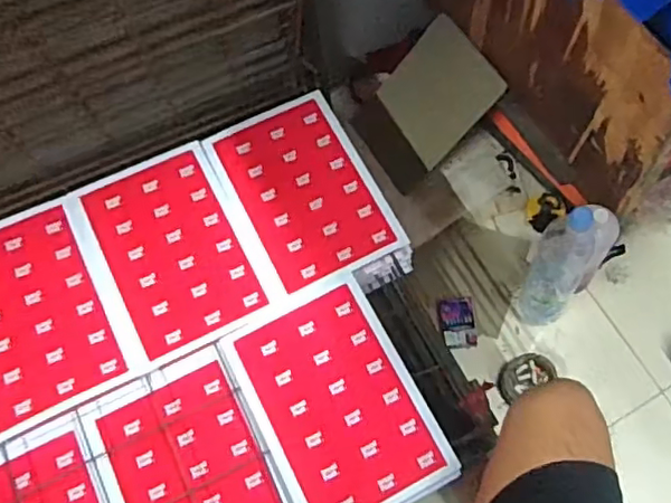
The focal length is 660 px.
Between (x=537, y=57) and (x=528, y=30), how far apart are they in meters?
0.043

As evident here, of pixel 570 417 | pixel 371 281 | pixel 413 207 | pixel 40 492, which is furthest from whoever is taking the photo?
pixel 413 207

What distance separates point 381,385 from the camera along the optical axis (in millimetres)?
908

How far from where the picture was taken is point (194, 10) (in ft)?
3.073

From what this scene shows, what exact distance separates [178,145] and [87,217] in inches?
6.88

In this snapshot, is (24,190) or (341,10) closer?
(24,190)

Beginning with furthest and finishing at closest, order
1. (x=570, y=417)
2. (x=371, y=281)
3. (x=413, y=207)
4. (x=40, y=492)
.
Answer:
(x=413, y=207), (x=371, y=281), (x=40, y=492), (x=570, y=417)

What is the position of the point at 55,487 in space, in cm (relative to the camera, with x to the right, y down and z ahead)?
(-36.5, 31.9, 93.4)

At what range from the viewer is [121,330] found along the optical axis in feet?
3.266

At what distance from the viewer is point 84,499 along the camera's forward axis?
927 mm

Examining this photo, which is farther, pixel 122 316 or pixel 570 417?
pixel 122 316

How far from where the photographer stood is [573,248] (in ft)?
3.299

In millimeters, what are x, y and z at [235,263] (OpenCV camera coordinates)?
(-139, 21, 1020)

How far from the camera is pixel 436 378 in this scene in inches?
38.83

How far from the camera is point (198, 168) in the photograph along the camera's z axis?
1092 mm

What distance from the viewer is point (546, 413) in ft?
2.059

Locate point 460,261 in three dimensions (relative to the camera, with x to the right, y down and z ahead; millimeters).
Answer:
(242, 19, 1234)

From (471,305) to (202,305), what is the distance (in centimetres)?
46.8

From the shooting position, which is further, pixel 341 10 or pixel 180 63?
pixel 341 10

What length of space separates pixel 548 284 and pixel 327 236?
37.1 cm

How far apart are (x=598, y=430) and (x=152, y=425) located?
2.004ft

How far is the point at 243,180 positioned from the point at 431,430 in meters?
0.484

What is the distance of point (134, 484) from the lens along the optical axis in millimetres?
922
